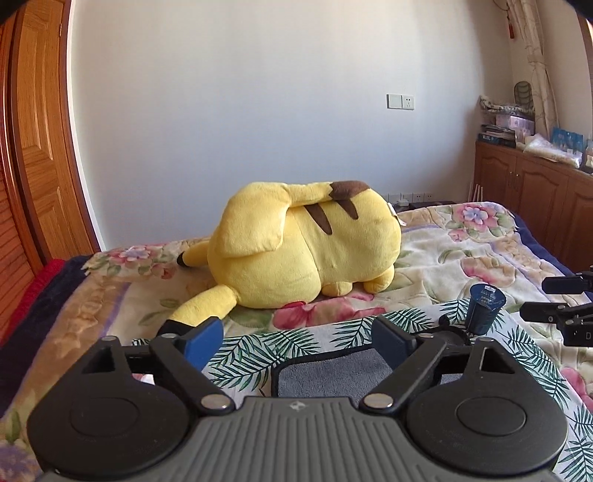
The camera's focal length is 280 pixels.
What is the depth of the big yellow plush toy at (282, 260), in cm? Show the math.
Real size ≈ 21.5 cm
Edges: (269, 182), (290, 303)
Apparent size = √((290 − 269)² + (303 − 182)²) = 123 px
Depth = focal length × real size ÷ apparent size = 280 × 21.5 ÷ 123 = 48.9 cm
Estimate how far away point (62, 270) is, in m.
0.519
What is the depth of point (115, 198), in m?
1.318
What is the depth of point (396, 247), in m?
0.507
